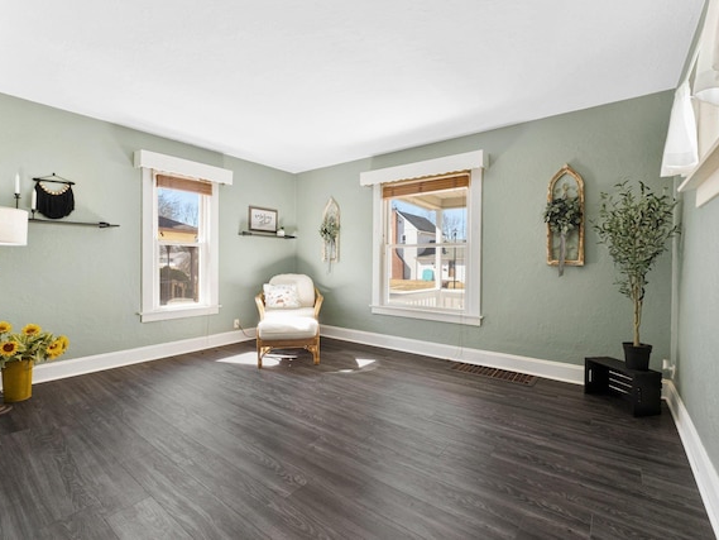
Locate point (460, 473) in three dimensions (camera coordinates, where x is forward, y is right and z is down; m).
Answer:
(1.82, 0.53, 1.06)

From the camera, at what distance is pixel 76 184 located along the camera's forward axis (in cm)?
335

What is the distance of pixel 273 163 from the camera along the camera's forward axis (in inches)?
195

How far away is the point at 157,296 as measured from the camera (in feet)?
12.9

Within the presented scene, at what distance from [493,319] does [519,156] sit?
166 cm

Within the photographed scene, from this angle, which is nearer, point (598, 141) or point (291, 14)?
point (291, 14)

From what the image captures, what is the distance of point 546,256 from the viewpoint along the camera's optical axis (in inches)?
130

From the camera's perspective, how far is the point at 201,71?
2609 millimetres

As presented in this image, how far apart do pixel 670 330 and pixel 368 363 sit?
104 inches

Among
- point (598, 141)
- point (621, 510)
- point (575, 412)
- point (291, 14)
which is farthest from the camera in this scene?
point (598, 141)

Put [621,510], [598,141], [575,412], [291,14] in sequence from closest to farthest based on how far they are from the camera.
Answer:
[621,510]
[291,14]
[575,412]
[598,141]

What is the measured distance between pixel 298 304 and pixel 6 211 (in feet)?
9.19

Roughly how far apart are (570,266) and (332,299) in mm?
2969

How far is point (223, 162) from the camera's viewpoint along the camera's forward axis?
449cm

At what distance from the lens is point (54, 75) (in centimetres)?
269

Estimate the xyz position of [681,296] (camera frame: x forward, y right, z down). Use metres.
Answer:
(2.42, 2.26, 0.19)

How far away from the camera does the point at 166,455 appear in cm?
200

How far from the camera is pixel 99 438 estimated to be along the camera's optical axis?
2182 mm

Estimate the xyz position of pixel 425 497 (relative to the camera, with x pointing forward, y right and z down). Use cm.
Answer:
(164, 31, 107)

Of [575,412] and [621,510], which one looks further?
[575,412]

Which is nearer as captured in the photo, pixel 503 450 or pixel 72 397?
pixel 503 450

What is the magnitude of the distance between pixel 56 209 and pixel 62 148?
58 centimetres

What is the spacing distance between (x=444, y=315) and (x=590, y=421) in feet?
5.82
